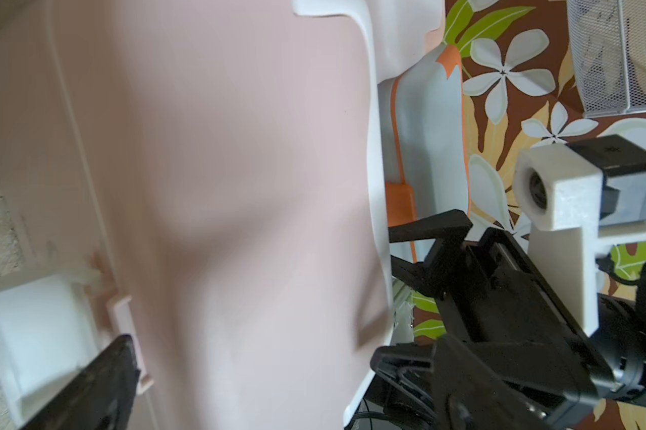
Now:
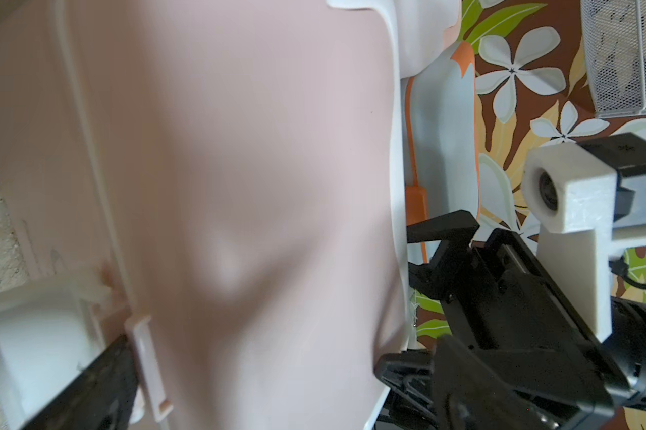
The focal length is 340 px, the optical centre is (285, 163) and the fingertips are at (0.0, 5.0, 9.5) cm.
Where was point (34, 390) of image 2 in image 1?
[30, 368]
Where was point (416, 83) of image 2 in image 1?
[401, 85]
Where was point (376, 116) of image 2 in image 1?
[351, 114]
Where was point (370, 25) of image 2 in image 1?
[344, 30]
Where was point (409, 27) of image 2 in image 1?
[388, 31]
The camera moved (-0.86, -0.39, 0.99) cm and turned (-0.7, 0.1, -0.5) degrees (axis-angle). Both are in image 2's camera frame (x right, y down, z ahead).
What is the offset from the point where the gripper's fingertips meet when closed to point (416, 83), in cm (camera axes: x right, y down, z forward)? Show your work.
In image 1: (401, 85)
Lens distortion: small
Corrected for the turn = (401, 85) rotated by (0.7, -0.1, 0.5) degrees = (401, 82)
Disparity in x = 401 - 416 = -15 px
Pixels from centre = 401 - 285 = 116 px
Depth = (focal length × move right - pixels from centre × move ahead) / disparity = (340 × (-0.86) - 116 × 0.99) / (-15) = (-292.4 - 114.84) / (-15) = -407.24 / (-15) = 27.1 cm
Right of the camera ≈ 10.4 cm
Down from the camera ≈ -6.0 cm
Offset = (right, down, depth) - fingertips = (10.4, -6.0, 27.1) - (0.0, 5.0, 9.5) = (10.4, -11.0, 17.6) cm
Would the fingertips close on that exact spot? no
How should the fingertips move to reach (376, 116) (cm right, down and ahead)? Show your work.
In image 1: (351, 114)
Lens distortion: small
Corrected for the turn = (351, 114) rotated by (0.7, -0.1, 0.5) degrees = (351, 110)
Disparity in x = 351 - 376 = -25 px
Pixels from centre = 351 - 285 = 66 px
Depth = (focal length × move right - pixels from centre × move ahead) / disparity = (340 × (-0.86) - 66 × 0.99) / (-25) = (-292.4 - 65.34) / (-25) = -357.74 / (-25) = 14.3 cm
Right of the camera = (x - centre x) × depth / focal length = (376 - 285) × 14.3 / 340 = 3.8 cm
Down from the camera = (y - centre y) × depth / focal length = (116 - 163) × 14.3 / 340 = -2.0 cm
Offset = (right, down, depth) - fingertips = (3.8, -2.0, 14.3) - (0.0, 5.0, 9.5) = (3.8, -7.0, 4.8) cm
Would the fingertips close on that exact spot? no
